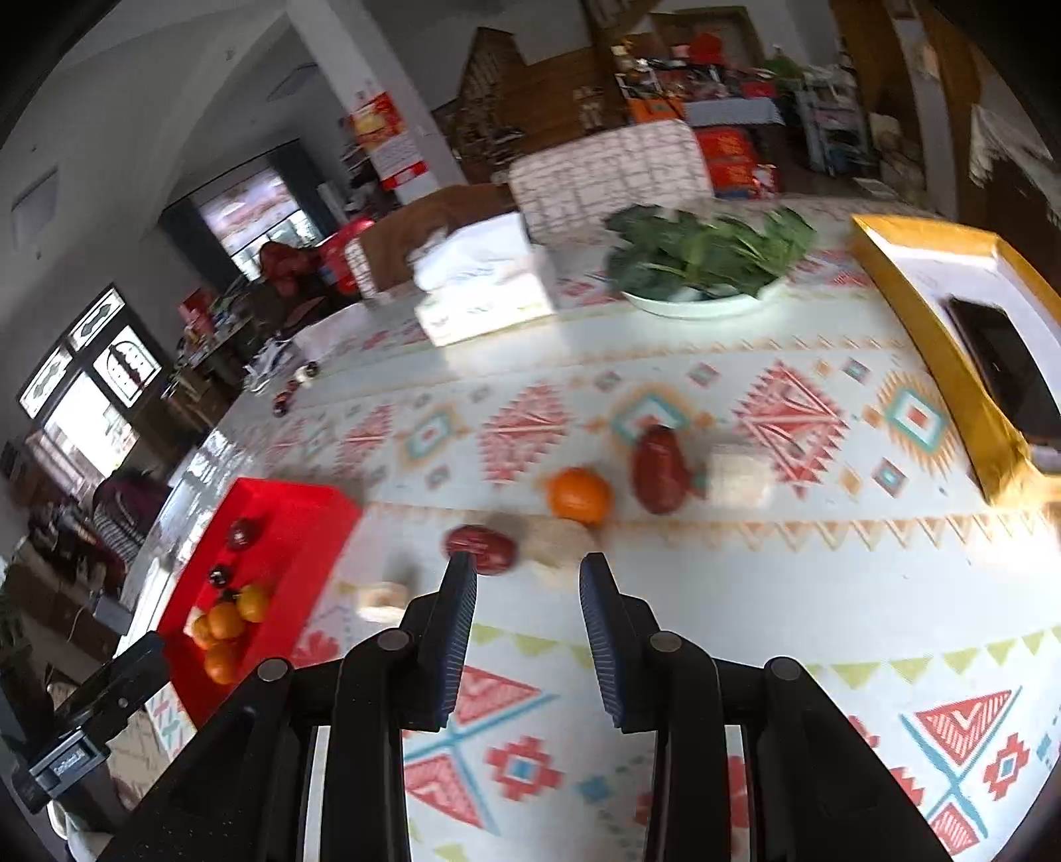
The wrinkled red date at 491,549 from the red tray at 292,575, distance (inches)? ~6.2 inches
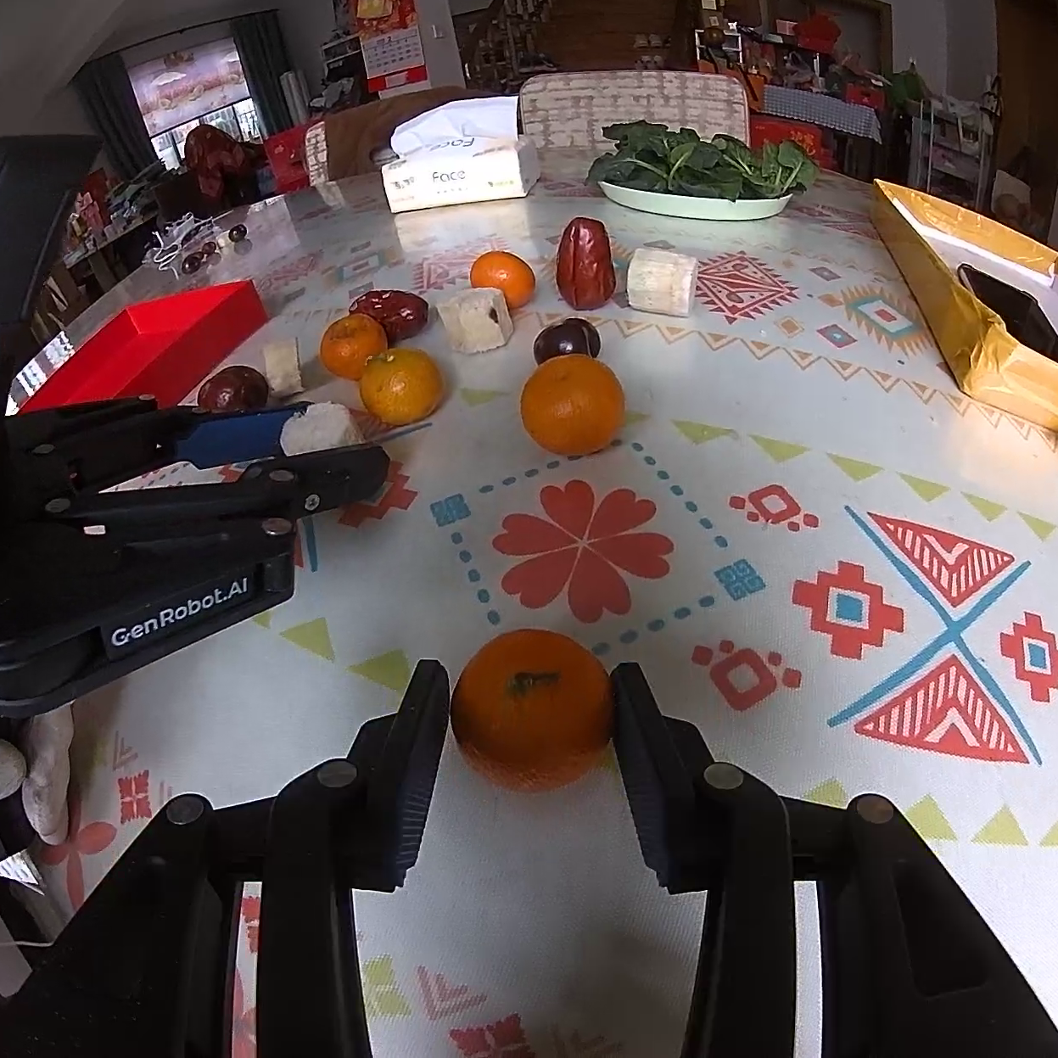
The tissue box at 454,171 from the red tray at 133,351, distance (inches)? ~13.5 inches
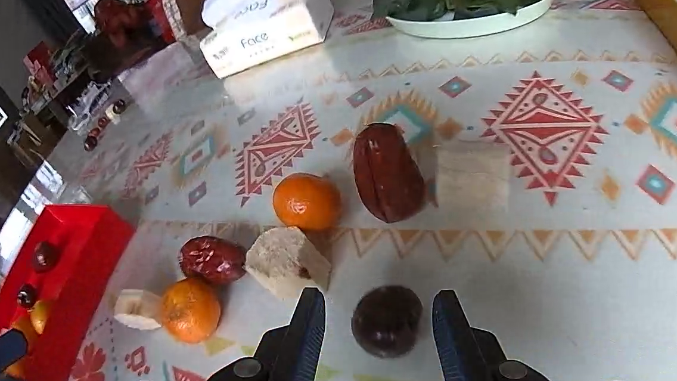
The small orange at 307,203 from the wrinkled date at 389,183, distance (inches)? ~1.6 inches
